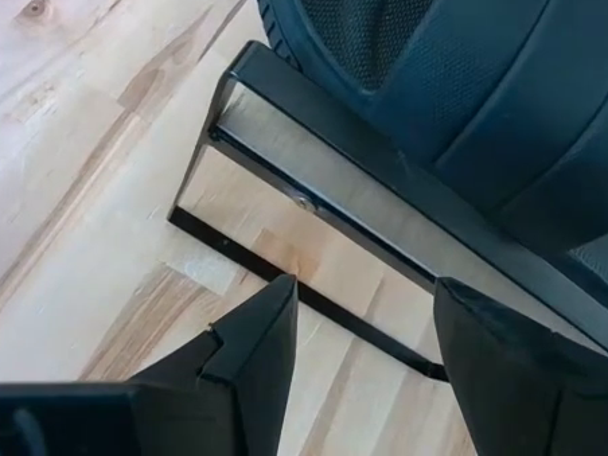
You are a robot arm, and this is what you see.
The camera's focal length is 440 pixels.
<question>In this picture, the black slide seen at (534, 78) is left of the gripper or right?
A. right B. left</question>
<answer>A.</answer>
